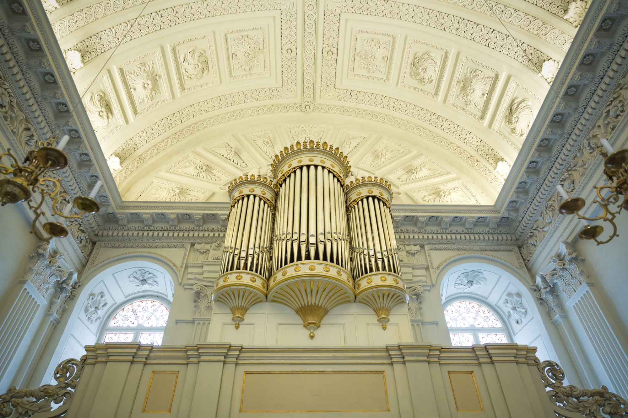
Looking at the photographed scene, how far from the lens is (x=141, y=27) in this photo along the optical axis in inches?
336

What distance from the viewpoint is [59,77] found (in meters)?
6.31

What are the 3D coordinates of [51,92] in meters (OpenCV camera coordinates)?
(-3.86, -1.72, 6.41)

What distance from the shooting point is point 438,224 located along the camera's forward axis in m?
8.95

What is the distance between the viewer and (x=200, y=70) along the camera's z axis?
962cm

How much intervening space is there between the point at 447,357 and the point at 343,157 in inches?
165

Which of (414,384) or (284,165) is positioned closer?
(414,384)

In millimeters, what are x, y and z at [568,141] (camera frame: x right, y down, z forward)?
(4048, -1070, 6930)

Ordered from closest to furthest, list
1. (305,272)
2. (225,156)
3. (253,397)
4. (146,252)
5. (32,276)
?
(253,397) → (305,272) → (32,276) → (146,252) → (225,156)

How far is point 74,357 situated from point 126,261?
6.10ft

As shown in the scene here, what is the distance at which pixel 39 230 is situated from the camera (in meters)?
6.73

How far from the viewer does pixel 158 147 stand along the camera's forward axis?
980cm

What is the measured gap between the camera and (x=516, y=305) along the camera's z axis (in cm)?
842

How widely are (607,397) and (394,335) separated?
2.44 m

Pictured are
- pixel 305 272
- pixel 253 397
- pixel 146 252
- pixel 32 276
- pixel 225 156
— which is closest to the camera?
pixel 253 397

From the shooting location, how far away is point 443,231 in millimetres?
8922

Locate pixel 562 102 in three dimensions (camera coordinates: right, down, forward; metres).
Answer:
(3.75, -1.61, 6.56)

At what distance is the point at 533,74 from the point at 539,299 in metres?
4.09

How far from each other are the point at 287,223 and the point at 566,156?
466 centimetres

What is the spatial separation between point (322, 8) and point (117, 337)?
7859 millimetres

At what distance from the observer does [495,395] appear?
4734 millimetres

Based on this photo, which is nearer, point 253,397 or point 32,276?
point 253,397
